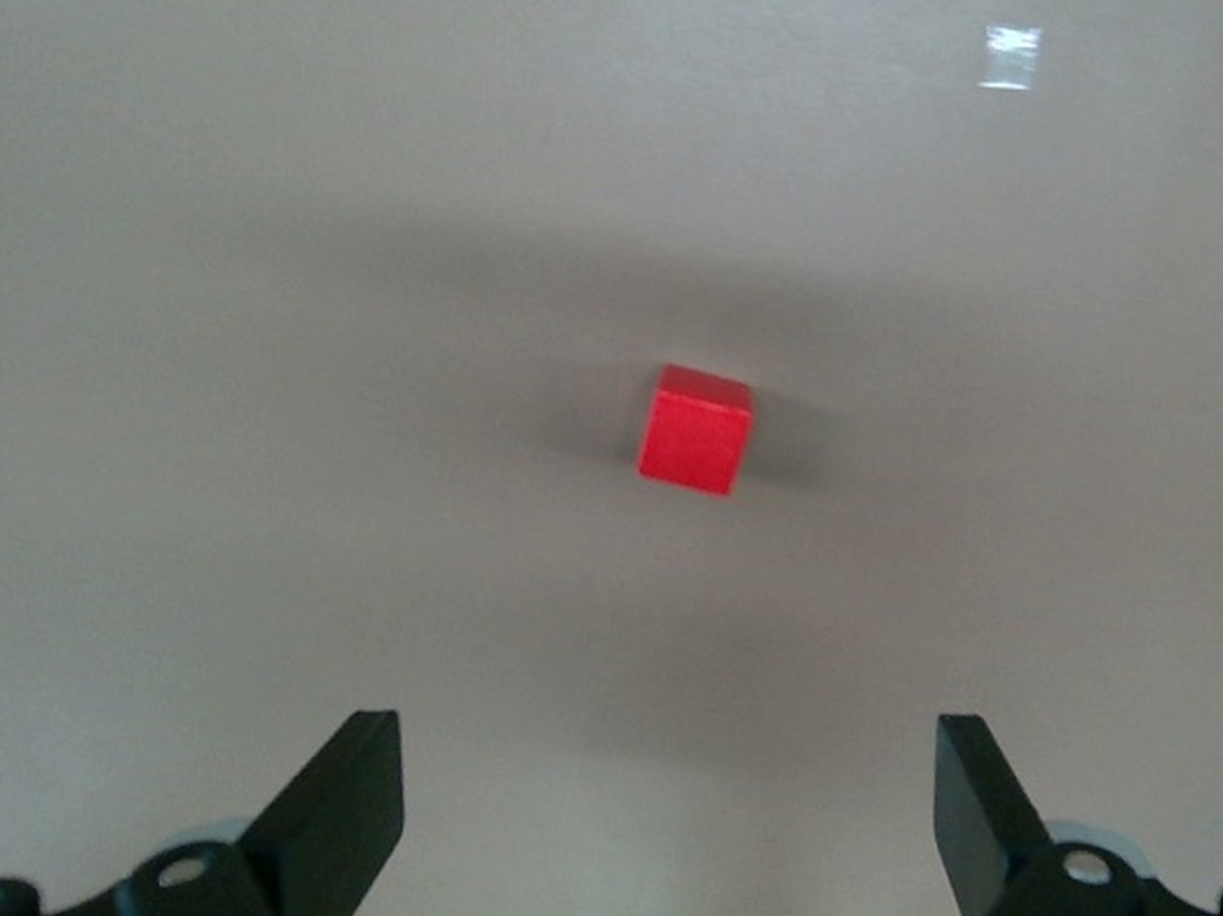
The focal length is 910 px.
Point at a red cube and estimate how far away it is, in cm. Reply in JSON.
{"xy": [694, 429], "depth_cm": 45.6}
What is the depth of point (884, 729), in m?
0.56
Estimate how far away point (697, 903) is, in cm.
60.8
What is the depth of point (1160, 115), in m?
0.45
